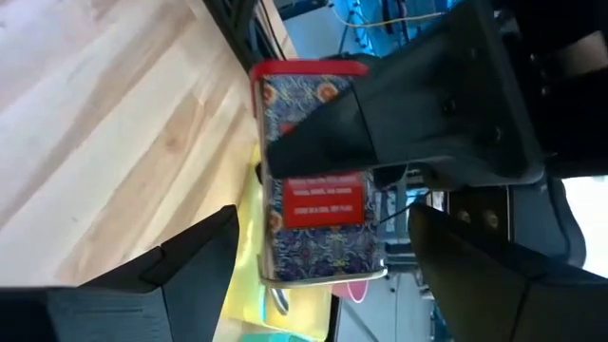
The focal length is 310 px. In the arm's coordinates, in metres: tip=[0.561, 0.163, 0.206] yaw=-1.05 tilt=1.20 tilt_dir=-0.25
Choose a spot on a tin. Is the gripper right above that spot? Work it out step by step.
Tin: pixel (318, 185)
Going straight down, the gripper lands at: (332, 221)
Gap right in the image ≈ -0.008 m
Gap up in the image ≈ 0.010 m
Image right, in the arm's axes = (cos(yaw), sin(yaw)) = (cos(-1.05), sin(-1.05)) = (0.498, -0.867)
Image up, in the arm's axes = (-sin(yaw), cos(yaw)) = (0.867, 0.498)
Move = gap right * image right + gap up * image up = -0.008 * (0.498, -0.867) + 0.010 * (0.867, 0.498) = (0.005, 0.012) m
New position = tip + move = (0.561, 0.163) + (0.005, 0.012) = (0.566, 0.175) m
Length of the move = sqrt(0.005^2 + 0.012^2) = 0.013 m
Lined up (within 0.02 m)? 0.013 < 0.02, so yes
